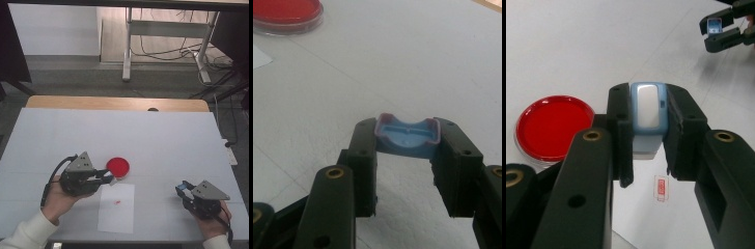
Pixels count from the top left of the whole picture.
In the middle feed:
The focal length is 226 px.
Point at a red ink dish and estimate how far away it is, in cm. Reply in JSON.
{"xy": [279, 11], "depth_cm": 21.5}
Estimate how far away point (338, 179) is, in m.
0.057
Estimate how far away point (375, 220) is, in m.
0.122
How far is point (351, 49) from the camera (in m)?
0.220
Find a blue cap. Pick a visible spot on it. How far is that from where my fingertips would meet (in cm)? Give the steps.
Where the fingertips would meet: pixel (402, 137), depth ≈ 11.2 cm
Blue cap: pixel (409, 136), depth ≈ 8.1 cm
Forward = object depth - fingertip depth = 8.1 - 11.2 = -3.1 cm
Right of the fingertips ≈ 0.0 cm
Down from the fingertips ≈ -0.2 cm
Straight-line distance = sqrt(forward^2 + right^2 + down^2) = sqrt((-3.1)^2 + 0.0^2 + (-0.2)^2) = 3.1 cm
